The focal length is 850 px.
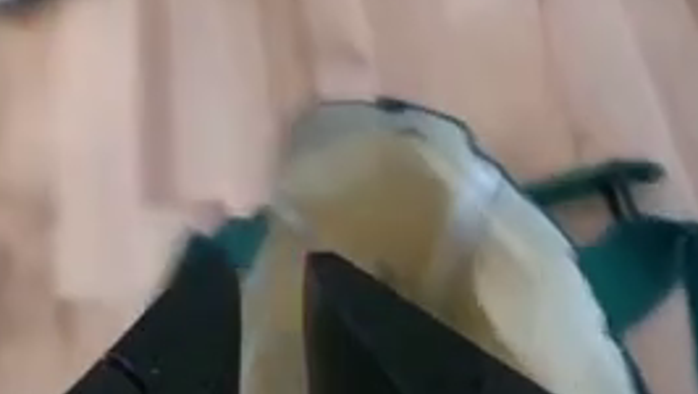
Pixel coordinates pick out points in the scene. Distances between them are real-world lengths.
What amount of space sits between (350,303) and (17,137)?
405mm

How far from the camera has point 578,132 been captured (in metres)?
0.449

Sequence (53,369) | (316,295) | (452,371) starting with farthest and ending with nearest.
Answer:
(53,369)
(316,295)
(452,371)

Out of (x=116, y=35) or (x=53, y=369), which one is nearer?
(x=53, y=369)

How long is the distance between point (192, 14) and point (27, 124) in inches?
4.52

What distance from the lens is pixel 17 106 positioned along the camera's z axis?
45.8cm

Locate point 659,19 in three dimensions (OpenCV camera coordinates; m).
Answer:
(0.160, -0.094, 0.478)

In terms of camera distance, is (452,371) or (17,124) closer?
(452,371)

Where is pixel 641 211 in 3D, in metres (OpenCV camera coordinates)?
(0.134, 0.006, 0.430)

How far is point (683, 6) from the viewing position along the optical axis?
48.1cm

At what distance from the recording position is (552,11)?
0.480 meters

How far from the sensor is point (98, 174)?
440 mm

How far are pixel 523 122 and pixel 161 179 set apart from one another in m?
0.187

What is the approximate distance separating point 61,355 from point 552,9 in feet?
1.035

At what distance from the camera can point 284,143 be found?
17.58 inches

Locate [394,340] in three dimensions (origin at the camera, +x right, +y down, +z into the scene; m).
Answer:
(0.004, 0.013, 0.083)

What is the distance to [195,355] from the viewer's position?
0.076 meters

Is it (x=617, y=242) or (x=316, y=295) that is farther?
(x=617, y=242)

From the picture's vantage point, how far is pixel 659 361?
0.400m

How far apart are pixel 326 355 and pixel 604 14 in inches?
16.71

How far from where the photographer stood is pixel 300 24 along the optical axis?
0.480 metres

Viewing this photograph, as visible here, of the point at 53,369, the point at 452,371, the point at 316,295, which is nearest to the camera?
the point at 452,371

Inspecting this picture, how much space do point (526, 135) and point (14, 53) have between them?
290 mm
